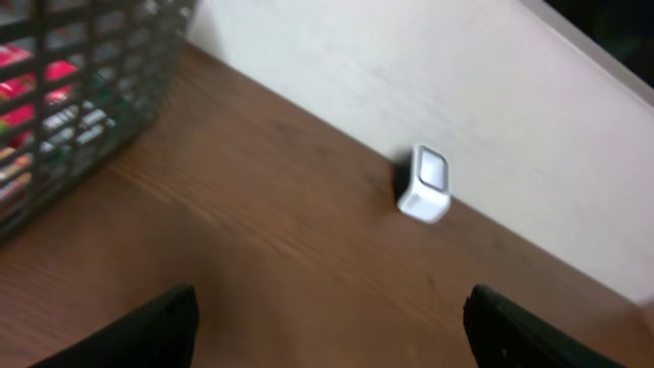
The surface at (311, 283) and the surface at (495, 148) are 467 millimetres apart.
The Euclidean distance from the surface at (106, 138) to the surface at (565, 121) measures 719 millimetres.
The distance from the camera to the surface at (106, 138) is 355 millimetres.
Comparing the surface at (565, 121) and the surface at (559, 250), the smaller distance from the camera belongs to the surface at (565, 121).
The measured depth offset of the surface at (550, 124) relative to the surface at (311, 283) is 187 millimetres.
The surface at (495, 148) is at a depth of 657 millimetres.
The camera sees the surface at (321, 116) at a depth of 669 millimetres.
